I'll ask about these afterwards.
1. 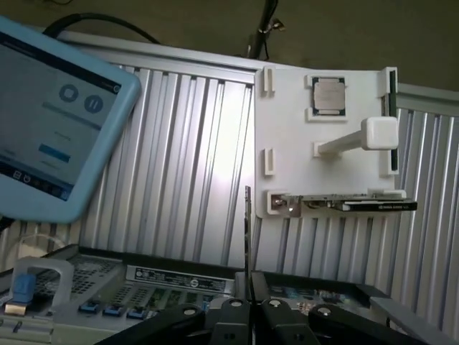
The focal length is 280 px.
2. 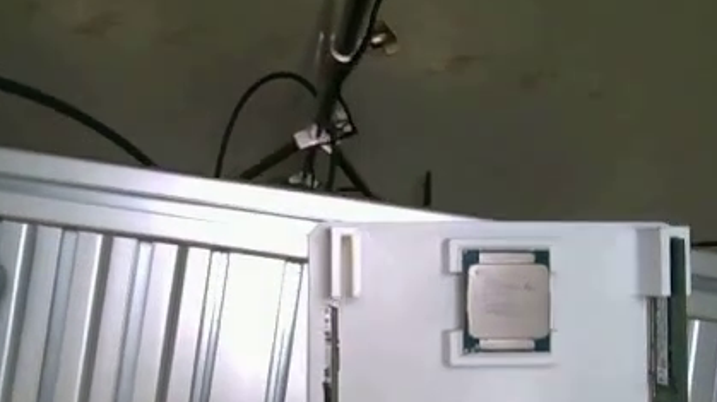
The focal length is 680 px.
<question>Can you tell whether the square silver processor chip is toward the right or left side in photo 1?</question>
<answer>right</answer>
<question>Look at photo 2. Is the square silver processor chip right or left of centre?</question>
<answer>right</answer>
